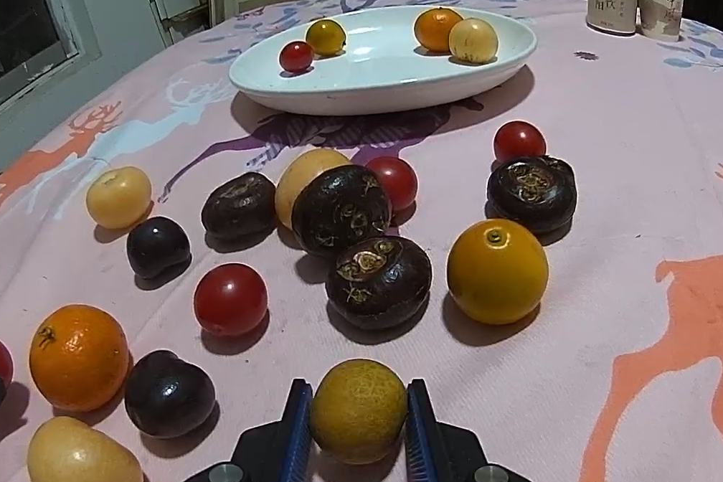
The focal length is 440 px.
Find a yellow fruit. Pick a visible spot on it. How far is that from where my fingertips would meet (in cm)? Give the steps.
Where the fingertips would meet: pixel (364, 403), depth ≈ 12.9 cm
Yellow fruit: pixel (360, 420), depth ≈ 11.1 cm
Ahead = object depth - fingertip depth = 11.1 - 12.9 = -1.8 cm
Right of the fingertips ≈ -0.1 cm
Down from the fingertips ≈ -0.1 cm
Straight-line distance = sqrt(ahead^2 + right^2 + down^2) = sqrt((-1.8)^2 + (-0.1)^2 + (-0.1)^2) = 1.8 cm
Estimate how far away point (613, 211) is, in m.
0.193
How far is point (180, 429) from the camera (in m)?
0.134
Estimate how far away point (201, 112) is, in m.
0.364
